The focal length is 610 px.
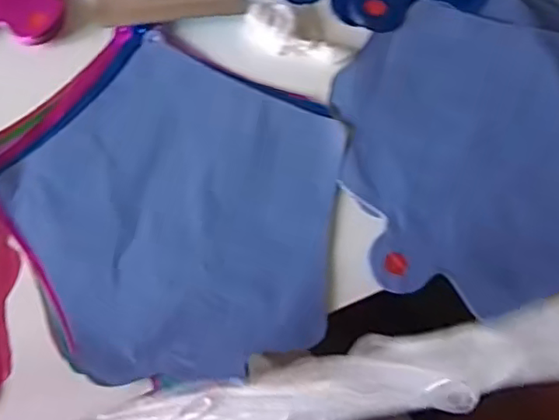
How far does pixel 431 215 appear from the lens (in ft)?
1.49

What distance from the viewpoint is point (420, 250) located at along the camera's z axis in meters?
0.44

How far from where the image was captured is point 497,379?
280 millimetres

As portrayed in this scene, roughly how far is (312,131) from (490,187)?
0.441 feet

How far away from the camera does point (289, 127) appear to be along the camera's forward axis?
17.81 inches

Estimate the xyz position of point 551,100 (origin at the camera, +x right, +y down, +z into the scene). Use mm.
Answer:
(203, -84, 500)

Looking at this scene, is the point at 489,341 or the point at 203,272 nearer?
the point at 489,341

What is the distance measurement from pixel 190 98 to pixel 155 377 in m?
0.20

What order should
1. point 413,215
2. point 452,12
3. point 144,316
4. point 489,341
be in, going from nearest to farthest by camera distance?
point 489,341 → point 144,316 → point 413,215 → point 452,12

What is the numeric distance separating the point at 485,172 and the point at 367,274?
0.394ft

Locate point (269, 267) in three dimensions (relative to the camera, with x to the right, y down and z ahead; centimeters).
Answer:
(-0.8, 3.9, 42.8)

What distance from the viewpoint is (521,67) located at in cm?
50.5

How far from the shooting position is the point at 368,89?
0.48m

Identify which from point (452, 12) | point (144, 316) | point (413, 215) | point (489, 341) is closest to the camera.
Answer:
point (489, 341)

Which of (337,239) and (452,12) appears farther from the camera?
(452,12)

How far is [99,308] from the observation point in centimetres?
40.2

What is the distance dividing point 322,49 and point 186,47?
0.336 ft

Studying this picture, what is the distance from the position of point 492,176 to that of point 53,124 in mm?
323

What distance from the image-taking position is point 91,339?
1.294ft

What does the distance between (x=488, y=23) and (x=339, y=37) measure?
0.405ft

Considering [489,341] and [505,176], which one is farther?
[505,176]

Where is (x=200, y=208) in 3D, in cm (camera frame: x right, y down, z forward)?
(-5.6, -0.1, 42.8)

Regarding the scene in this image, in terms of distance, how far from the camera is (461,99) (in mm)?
488
